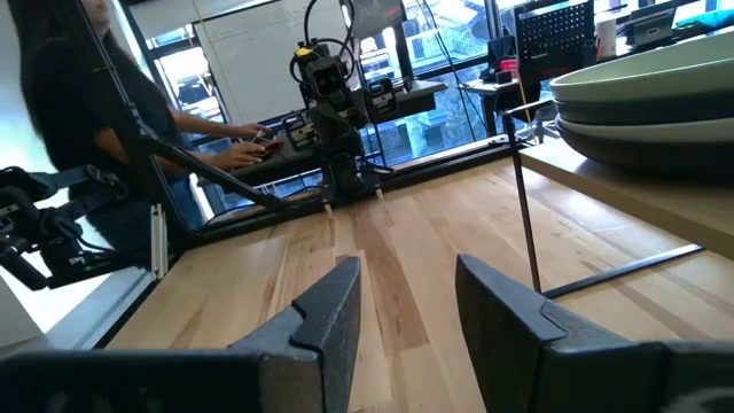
Operator: How close are the fingertips to the black plate at (707, 107), distance-wise? No need to be exact. Reply in plain English.
Robot: About 15 cm from the black plate at (707, 107).
Operator: How much lateral travel brings the tool tip in line with the white plate at (684, 69)? No need to be exact. Reply in plain English.
Robot: Looks like 12 cm right.
Operator: How far ahead, along the approach direction, is the white plate at (684, 69) from the gripper fingers? No need to be exact. Reply in plain English.
Robot: Roughly 7 cm ahead of the tips.
Operator: For alignment with the white plate at (684, 69), how much vertical motion in the tool frame does the gripper need? No need to be exact. Reply in plain English.
Robot: Just 6 cm up.
